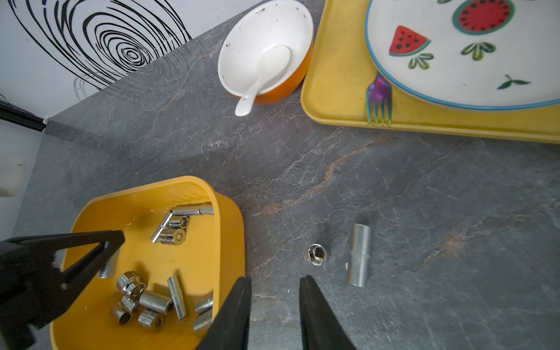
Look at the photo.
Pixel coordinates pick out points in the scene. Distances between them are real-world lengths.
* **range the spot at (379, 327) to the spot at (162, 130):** 39cm.
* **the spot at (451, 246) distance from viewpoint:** 16cm.
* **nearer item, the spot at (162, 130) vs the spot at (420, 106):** The spot at (420, 106).
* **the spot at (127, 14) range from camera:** 36cm.
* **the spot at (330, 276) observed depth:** 19cm.
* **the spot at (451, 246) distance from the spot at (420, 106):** 12cm.
